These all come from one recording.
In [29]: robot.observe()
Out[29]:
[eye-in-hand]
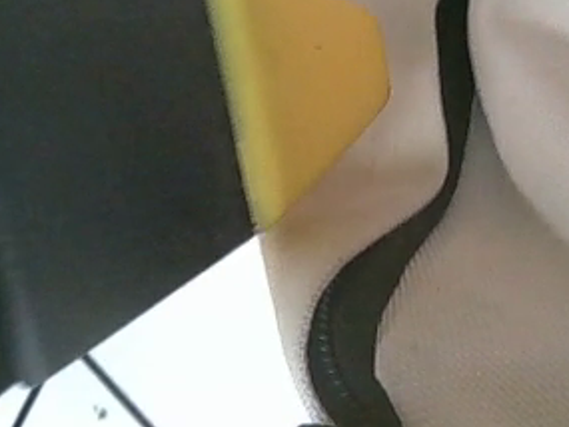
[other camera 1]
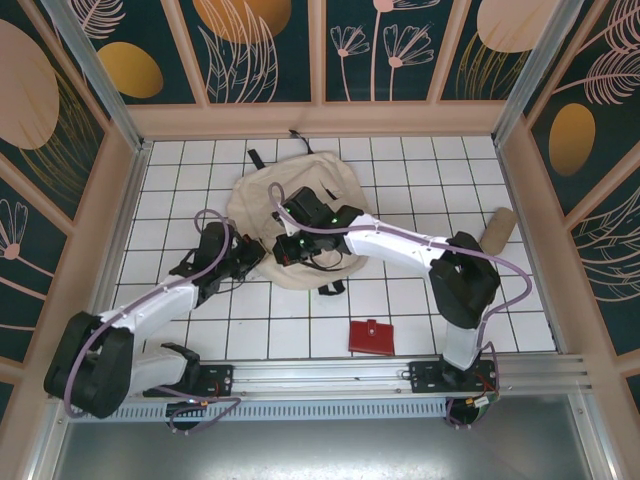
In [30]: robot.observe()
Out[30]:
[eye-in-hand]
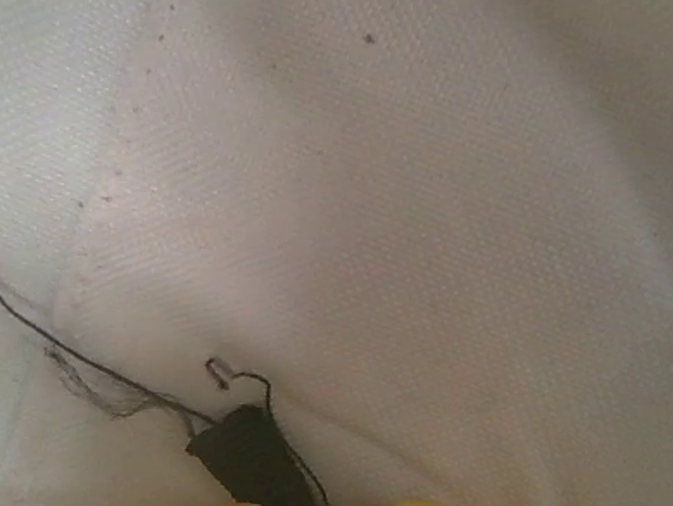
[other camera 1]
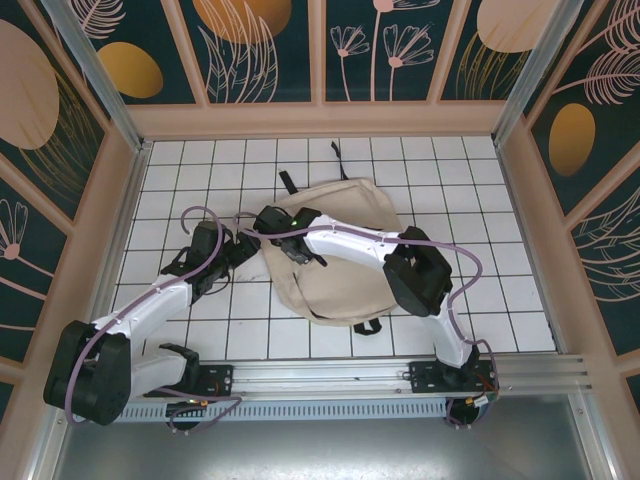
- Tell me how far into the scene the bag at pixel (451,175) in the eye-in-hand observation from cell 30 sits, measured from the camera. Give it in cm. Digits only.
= 9.1
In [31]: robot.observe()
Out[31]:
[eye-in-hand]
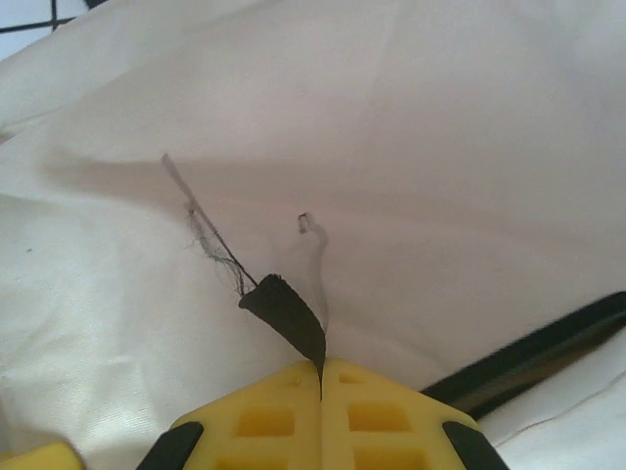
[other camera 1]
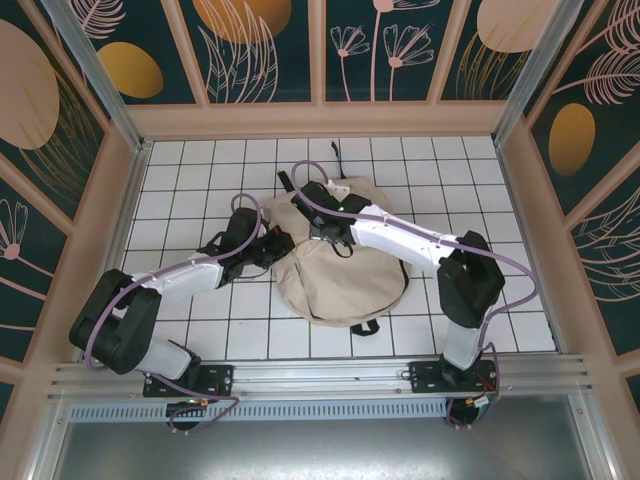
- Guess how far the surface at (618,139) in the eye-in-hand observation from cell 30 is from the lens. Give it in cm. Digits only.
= 9.3
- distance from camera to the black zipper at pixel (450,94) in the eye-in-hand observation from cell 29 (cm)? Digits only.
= 16.6
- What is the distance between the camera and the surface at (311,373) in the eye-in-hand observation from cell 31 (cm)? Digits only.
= 8.1
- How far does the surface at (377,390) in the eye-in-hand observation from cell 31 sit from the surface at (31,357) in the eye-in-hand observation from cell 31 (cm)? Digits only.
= 12.6
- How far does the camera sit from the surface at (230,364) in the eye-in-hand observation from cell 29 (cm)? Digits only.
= 24.2
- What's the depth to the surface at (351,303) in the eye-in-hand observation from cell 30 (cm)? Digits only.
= 9.1
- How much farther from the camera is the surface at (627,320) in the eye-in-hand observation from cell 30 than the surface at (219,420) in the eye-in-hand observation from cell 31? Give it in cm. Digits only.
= 3.1
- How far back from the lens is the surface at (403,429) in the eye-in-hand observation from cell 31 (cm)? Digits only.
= 6.8
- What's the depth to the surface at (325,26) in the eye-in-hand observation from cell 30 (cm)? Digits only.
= 8.7
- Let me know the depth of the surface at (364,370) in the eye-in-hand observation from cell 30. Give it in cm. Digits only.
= 9.2
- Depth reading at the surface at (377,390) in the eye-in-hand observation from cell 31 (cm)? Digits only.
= 7.4
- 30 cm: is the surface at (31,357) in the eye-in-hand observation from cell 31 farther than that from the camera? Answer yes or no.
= no
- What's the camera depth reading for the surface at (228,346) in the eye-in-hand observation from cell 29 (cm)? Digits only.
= 24.2
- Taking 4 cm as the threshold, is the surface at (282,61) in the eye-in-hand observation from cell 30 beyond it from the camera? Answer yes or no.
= yes
